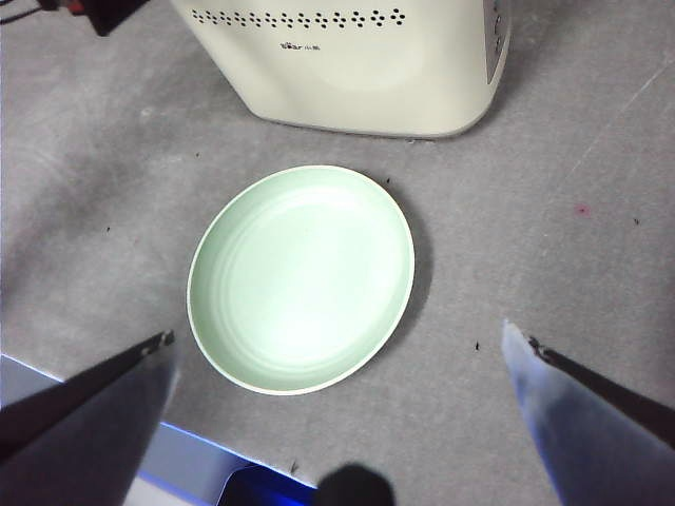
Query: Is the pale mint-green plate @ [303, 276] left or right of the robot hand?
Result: That's left.
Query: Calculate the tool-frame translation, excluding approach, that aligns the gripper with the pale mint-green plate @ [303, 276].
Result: It's 1 inch to the left and 4 inches down.
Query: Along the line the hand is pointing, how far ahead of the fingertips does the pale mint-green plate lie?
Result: 10 inches from the fingertips.
